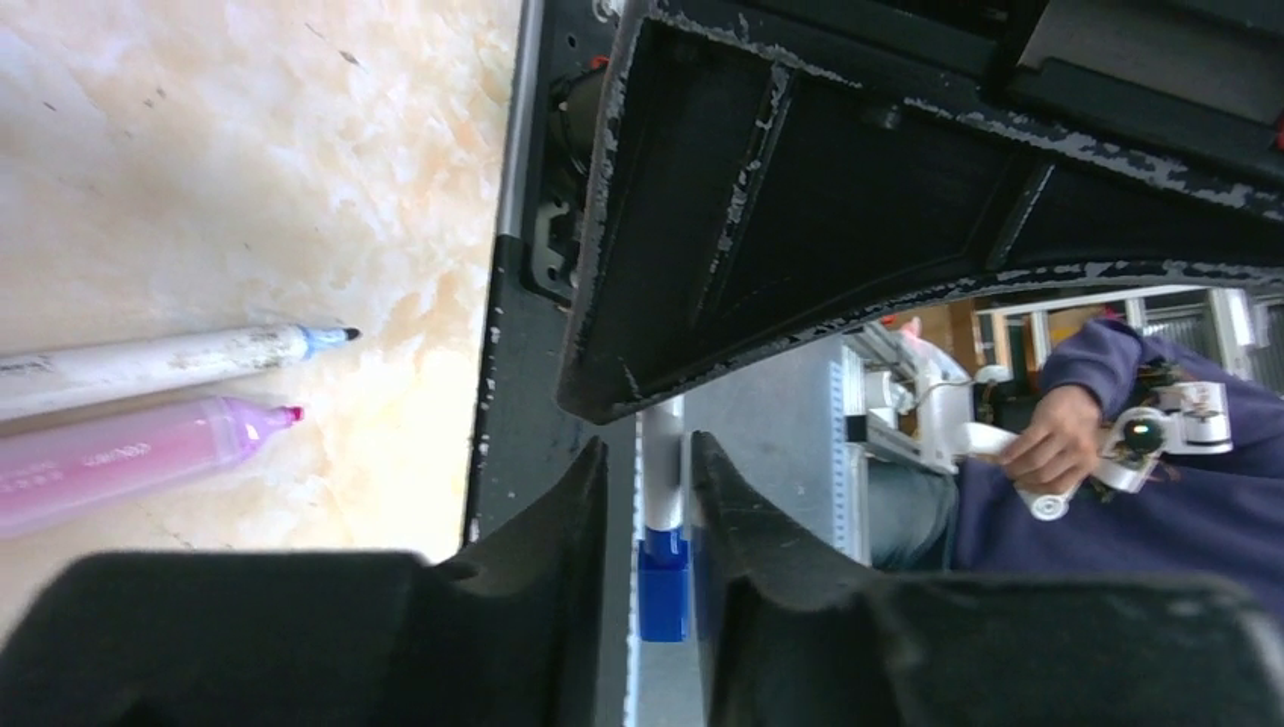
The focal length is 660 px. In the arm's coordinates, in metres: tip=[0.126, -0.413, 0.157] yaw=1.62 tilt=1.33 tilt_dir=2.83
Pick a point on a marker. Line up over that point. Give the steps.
Marker: at (77, 377)
Spot straight below the gripper: (652, 448)
Offset right in the image ≈ -0.076 m
Offset up in the image ≈ 0.020 m
Image right, in the arm's axes = (cos(yaw), sin(yaw)) = (cos(1.62), sin(1.62)) = (-0.049, 0.999)
Image up, in the arm's axes = (-sin(yaw), cos(yaw)) = (-0.999, -0.049)
Move = offset right · image right + offset up · image up = -0.076 · (-0.049, 0.999) + 0.020 · (-0.999, -0.049) = (-0.016, -0.077) m
New position = tip + move = (0.126, -0.413) + (-0.016, -0.077) = (0.110, -0.490) m
Length of the move = √((-0.016)² + (-0.077)²) = 0.079 m
Lined up before the move (within 0.02 m)? 0.079 ≥ 0.02, so no
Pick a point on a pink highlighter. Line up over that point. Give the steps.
Pink highlighter: at (82, 465)
Spot straight below the gripper: (652, 448)
Offset right in the image ≈ -0.071 m
Offset up in the image ≈ -0.003 m
Image right, in the arm's axes = (cos(yaw), sin(yaw)) = (cos(1.62), sin(1.62)) = (-0.049, 0.999)
Image up, in the arm's axes = (-sin(yaw), cos(yaw)) = (-0.999, -0.049)
Move = offset right · image right + offset up · image up = -0.071 · (-0.049, 0.999) + (-0.003) · (-0.999, -0.049) = (0.006, -0.071) m
New position = tip + move = (0.126, -0.413) + (0.006, -0.071) = (0.132, -0.484) m
Length of the move = √(0.006² + (-0.071)²) = 0.071 m
Lined up before the move (within 0.02 m)? 0.071 ≥ 0.02, so no
